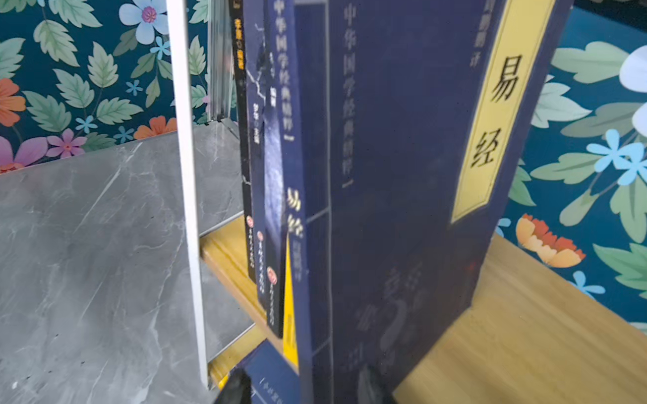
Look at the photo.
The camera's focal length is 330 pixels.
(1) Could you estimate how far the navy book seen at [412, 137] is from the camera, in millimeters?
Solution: 114 millimeters
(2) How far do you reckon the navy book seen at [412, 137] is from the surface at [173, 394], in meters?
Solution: 0.349 meters
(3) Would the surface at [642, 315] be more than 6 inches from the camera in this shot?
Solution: yes
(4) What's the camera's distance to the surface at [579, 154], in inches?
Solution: 12.6 inches
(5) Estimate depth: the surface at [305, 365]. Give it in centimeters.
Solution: 11.8 centimeters
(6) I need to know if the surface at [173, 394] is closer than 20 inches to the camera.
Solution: yes
